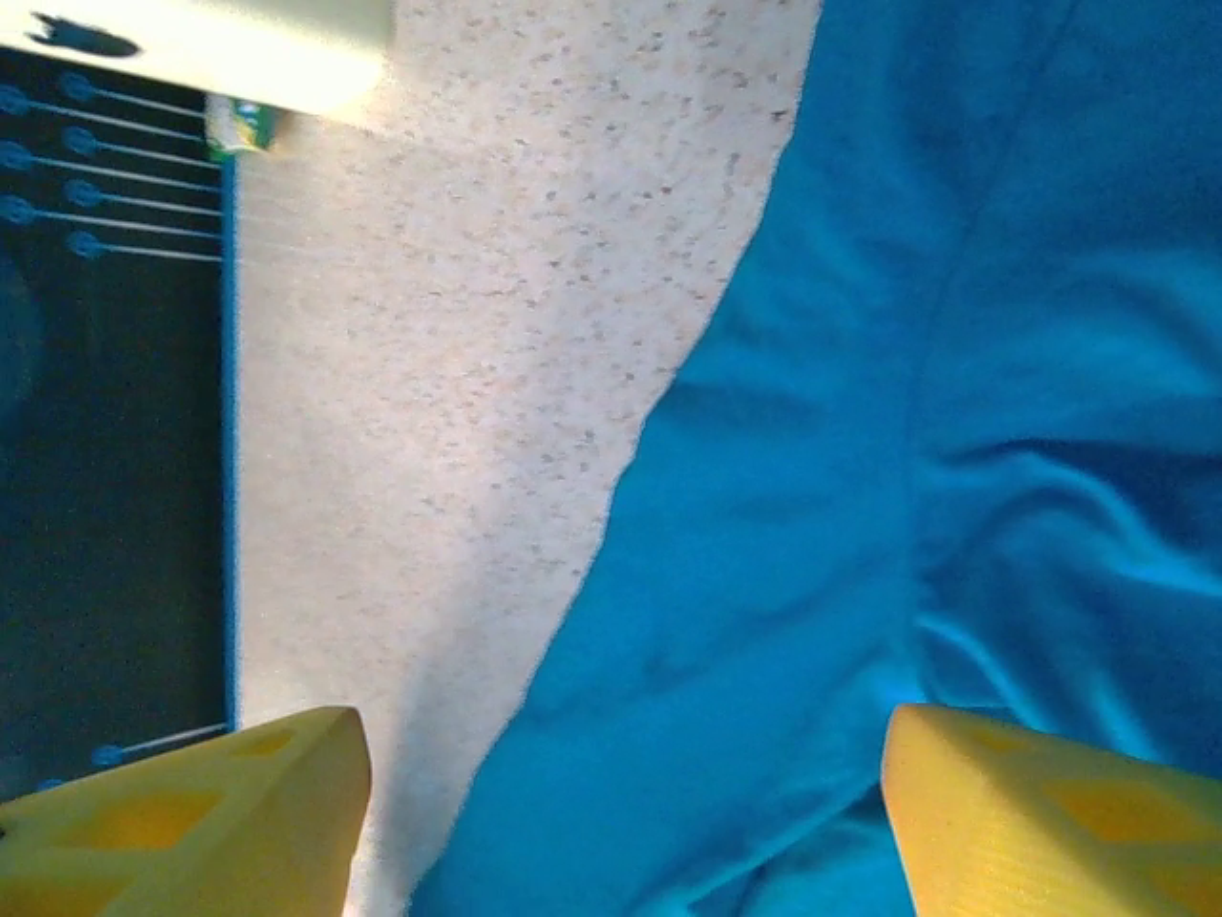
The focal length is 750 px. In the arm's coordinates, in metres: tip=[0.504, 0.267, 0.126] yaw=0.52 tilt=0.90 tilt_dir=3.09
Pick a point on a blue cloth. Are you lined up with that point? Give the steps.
Blue cloth: at (923, 476)
Going straight down, the gripper lands at: (963, 614)
Error right in the picture ≈ -0.010 m
Error up in the picture ≈ 0.030 m
Picture right, in the arm's axes = (cos(yaw), sin(yaw)) = (cos(0.52), sin(0.52)) = (0.868, 0.497)
Picture up, in the arm's axes = (-sin(yaw), cos(yaw)) = (-0.497, 0.868)
Move = error right × picture right + error up × picture up = -0.010 × (0.868, 0.497) + 0.030 × (-0.497, 0.868) = (-0.024, 0.021) m
New position = tip + move = (0.504, 0.267) + (-0.024, 0.021) = (0.480, 0.288) m
Length of the move = √((-0.024)² + 0.021²) = 0.032 m
Lined up (within 0.02 m)? 0.032 ≥ 0.02, so no
